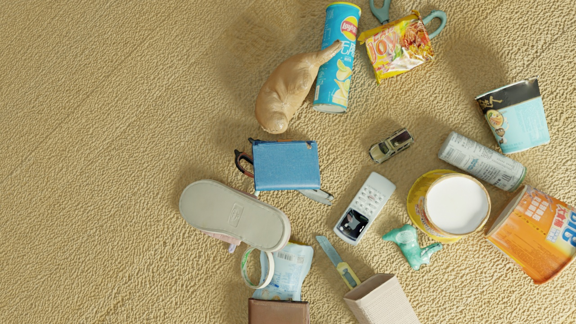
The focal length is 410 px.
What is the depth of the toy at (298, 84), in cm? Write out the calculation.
Opposite edges: (336, 40), (274, 134)
True size ≈ 22.1 cm
Apparent size = √((336 − 274)² + (134 − 40)²) = 113 px
Depth = focal length × true size / apparent size = 410 × 22.1 / 113 = 80.2 cm
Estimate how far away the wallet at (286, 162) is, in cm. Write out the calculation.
Opposite edges: (253, 165), (319, 165)
True size ≈ 13.1 cm
Apparent size = 319 − 253 = 66 px
Depth = focal length × true size / apparent size = 410 × 13.1 / 66 = 81.4 cm
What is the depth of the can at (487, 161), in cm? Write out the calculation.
Opposite edges: (442, 143), (521, 181)
True size ≈ 16.4 cm
Apparent size = √((521 − 442)² + (181 − 143)²) = 88 px
Depth = focal length × true size / apparent size = 410 × 16.4 / 88 = 76.4 cm
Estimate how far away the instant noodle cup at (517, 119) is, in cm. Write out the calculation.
Opposite edges: (506, 85), (526, 149)
True size ≈ 12.3 cm
Apparent size = √((526 − 506)² + (149 − 85)²) = 67 px
Depth = focal length × true size / apparent size = 410 × 12.3 / 67 = 75.3 cm
